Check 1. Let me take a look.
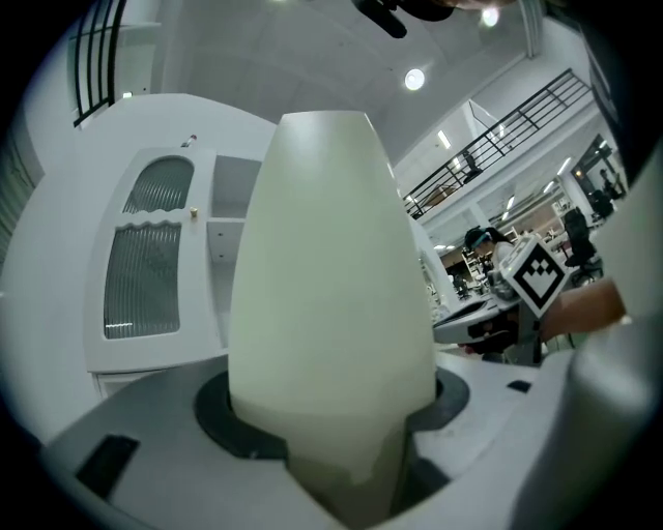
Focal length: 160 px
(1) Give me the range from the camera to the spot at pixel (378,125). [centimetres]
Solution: Maybe 332 centimetres.
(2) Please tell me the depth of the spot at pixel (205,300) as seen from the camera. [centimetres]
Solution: 26 centimetres from the camera.
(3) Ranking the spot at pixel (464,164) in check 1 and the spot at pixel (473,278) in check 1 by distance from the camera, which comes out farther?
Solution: The spot at pixel (473,278) in check 1 is the farther one.
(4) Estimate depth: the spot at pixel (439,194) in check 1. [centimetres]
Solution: That's 361 centimetres.
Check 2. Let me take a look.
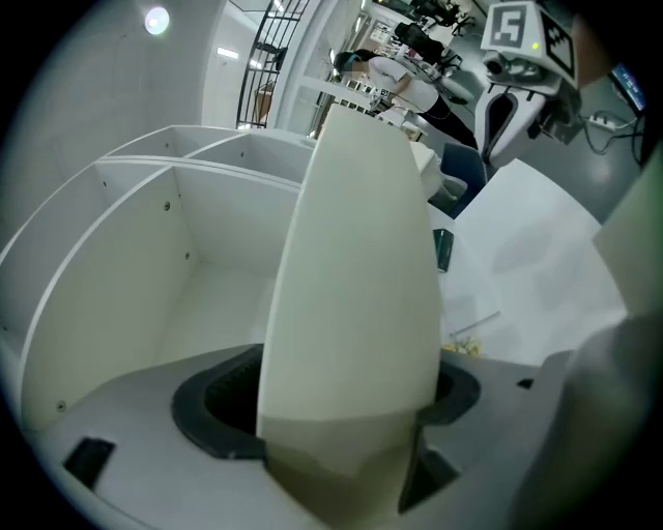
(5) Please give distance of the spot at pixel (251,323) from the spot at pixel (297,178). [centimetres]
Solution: It comes to 44 centimetres.
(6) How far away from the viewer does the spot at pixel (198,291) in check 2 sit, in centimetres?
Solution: The spot at pixel (198,291) in check 2 sits about 29 centimetres away.
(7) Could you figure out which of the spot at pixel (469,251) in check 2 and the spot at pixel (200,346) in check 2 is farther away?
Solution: The spot at pixel (469,251) in check 2.
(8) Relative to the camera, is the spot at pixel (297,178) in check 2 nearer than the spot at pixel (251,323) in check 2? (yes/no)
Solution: no
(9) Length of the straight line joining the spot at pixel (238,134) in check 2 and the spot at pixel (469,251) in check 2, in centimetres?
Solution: That's roughly 88 centimetres.
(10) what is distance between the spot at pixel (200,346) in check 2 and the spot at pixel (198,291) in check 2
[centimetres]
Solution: Estimated: 12 centimetres.
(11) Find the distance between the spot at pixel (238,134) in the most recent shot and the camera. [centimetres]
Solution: Its depth is about 34 centimetres.
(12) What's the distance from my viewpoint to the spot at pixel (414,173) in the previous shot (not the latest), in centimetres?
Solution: Estimated at 415 centimetres.
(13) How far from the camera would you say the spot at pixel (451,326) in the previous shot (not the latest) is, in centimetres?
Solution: Close to 17 centimetres.
